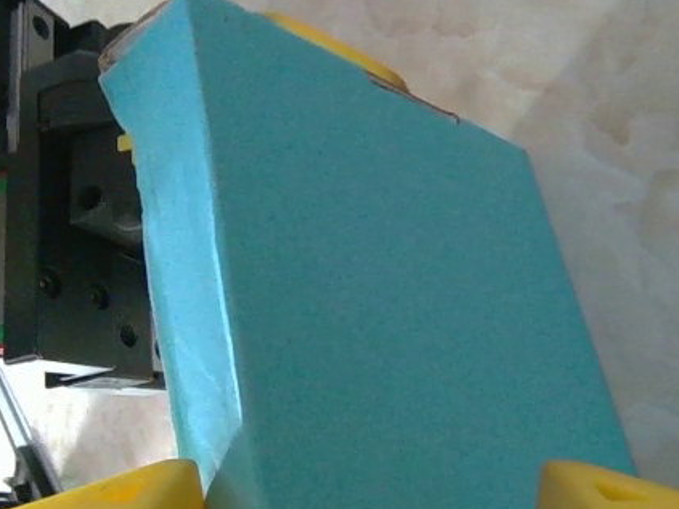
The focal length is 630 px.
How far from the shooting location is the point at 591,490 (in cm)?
7.7

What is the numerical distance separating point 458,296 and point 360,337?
3.5 centimetres

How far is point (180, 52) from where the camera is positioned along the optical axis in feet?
0.327

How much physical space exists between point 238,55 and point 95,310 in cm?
7.6

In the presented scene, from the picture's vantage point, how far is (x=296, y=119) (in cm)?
10.9

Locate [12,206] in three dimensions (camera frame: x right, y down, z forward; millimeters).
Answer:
(-72, -11, 141)

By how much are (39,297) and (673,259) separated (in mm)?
155

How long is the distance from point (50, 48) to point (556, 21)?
14.5 cm

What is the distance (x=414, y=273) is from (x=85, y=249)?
3.11 inches

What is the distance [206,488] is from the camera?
90mm

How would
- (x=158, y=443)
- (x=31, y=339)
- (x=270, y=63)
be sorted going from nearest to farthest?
1. (x=270, y=63)
2. (x=31, y=339)
3. (x=158, y=443)

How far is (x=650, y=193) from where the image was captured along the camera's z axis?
16.8 cm

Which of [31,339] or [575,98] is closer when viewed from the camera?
[31,339]

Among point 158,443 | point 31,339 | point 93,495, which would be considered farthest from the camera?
point 158,443

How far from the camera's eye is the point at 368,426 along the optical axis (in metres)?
0.097

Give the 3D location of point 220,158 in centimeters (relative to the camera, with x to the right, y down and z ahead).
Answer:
(-1.7, -1.4, 9.4)

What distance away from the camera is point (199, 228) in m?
0.092

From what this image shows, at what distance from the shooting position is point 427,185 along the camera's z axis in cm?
13.5

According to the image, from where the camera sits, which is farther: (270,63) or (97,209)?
(97,209)

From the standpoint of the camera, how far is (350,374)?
0.321 feet

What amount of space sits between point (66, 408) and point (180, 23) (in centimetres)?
47.1

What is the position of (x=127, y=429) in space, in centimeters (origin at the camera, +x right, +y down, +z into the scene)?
(-13.8, 11.4, 41.7)

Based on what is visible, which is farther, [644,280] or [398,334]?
[644,280]
